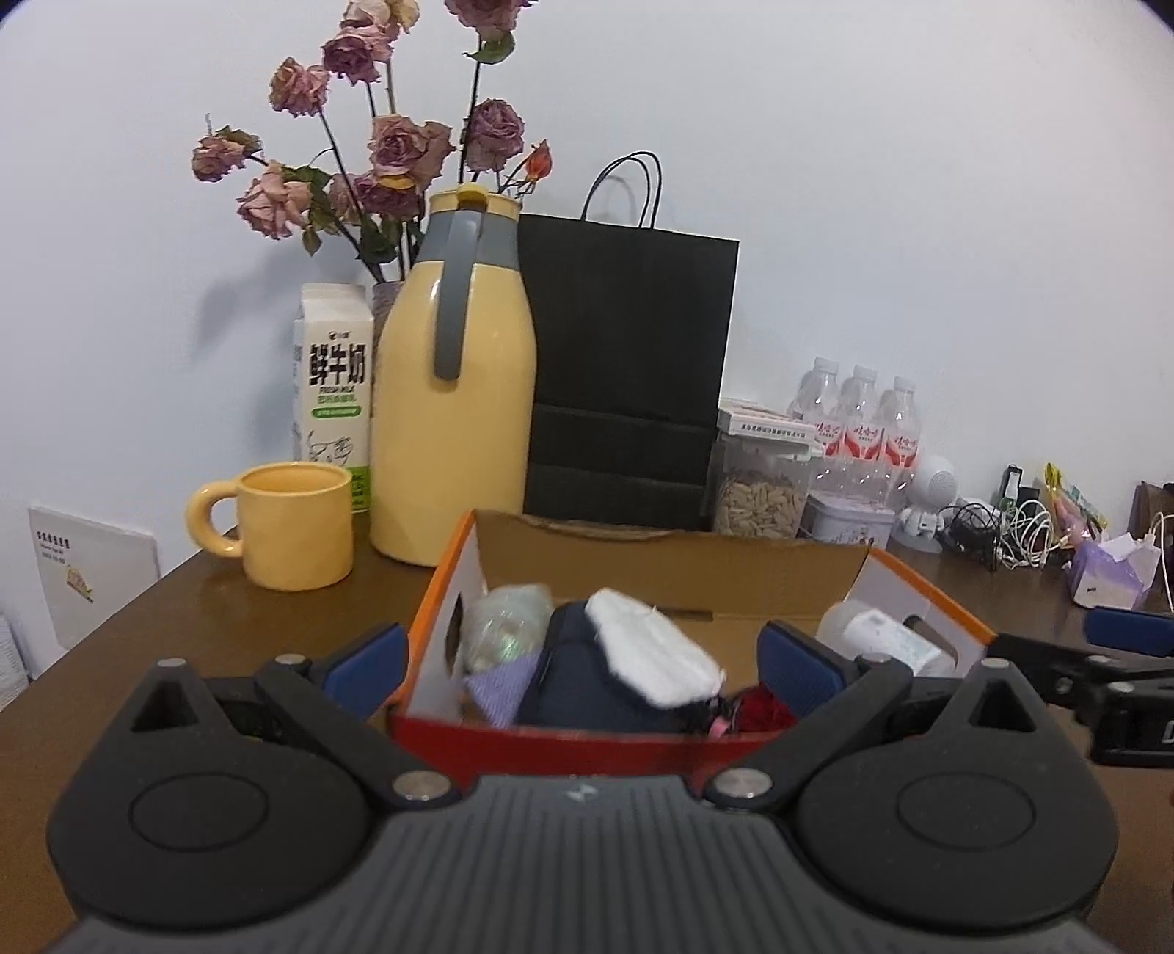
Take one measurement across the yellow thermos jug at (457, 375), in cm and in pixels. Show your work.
Real size ≈ 13.1 cm
Edges: (377, 368), (534, 383)
Size in the image = √((534 − 377)² + (383 − 368)²) = 158 px
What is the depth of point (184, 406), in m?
0.653
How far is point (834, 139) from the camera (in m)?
0.575
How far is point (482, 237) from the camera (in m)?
0.401
